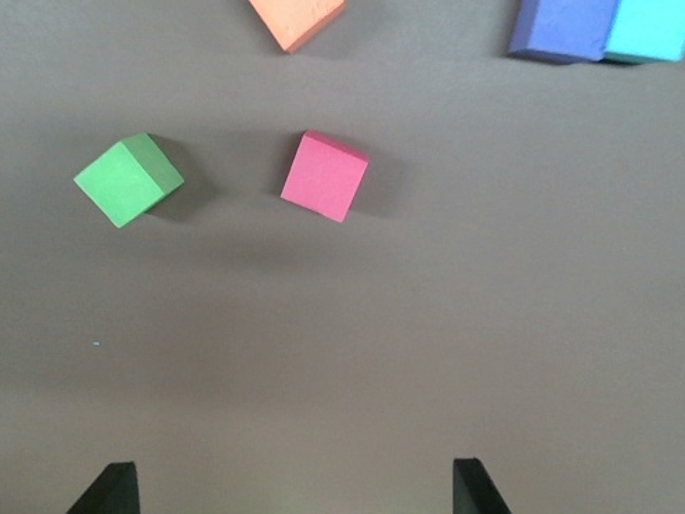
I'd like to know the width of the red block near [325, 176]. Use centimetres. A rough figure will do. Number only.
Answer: 6
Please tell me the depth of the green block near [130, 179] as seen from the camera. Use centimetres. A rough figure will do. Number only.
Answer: 48
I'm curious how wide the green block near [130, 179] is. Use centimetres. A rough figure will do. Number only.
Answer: 8
